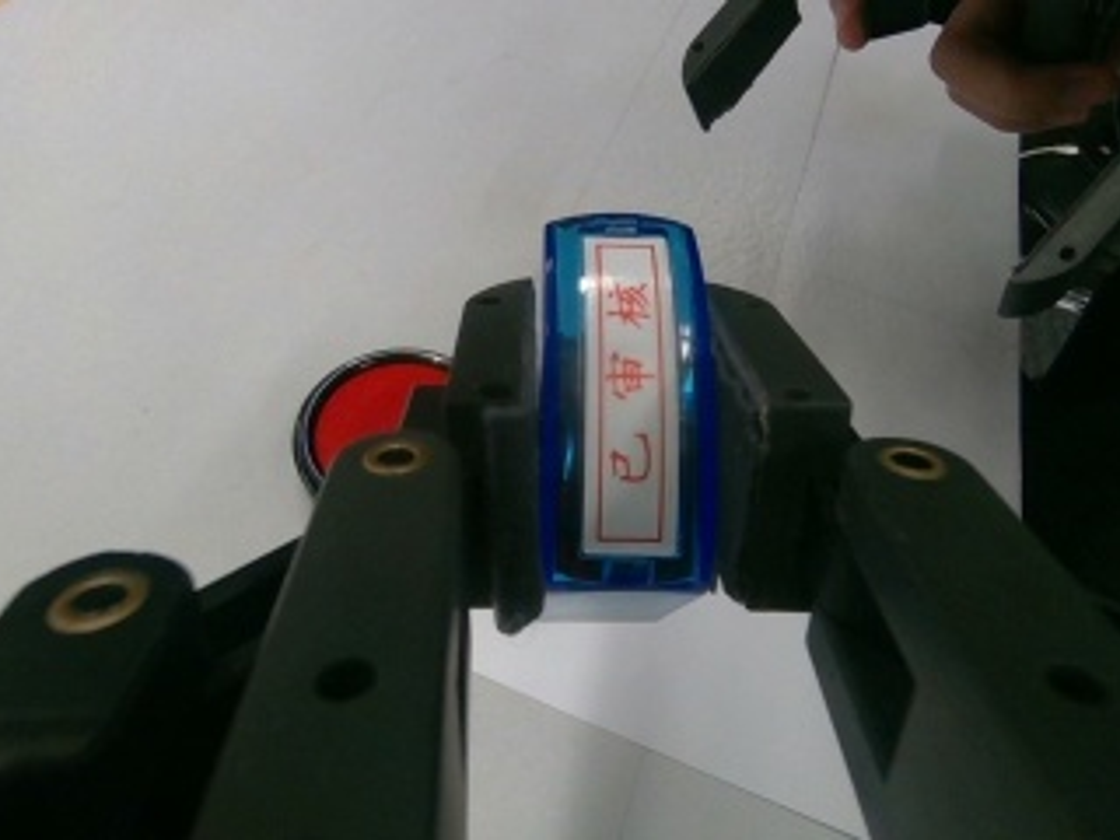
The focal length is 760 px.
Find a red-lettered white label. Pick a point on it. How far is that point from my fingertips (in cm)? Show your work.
Where the fingertips would meet: pixel (593, 387), depth ≈ 10.8 cm
Red-lettered white label: pixel (628, 519), depth ≈ 9.8 cm
Ahead = object depth − fingertip depth = 9.8 − 10.8 = -1.0 cm
Right of the fingertips ≈ 0.4 cm
Down from the fingertips ≈ 1.7 cm
Total distance = √(ahead² + right² + down²) = √((-1.0)² + 0.4² + 1.7²) = 2.0 cm
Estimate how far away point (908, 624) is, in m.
0.064
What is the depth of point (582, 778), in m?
0.208
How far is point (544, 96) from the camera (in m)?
0.376
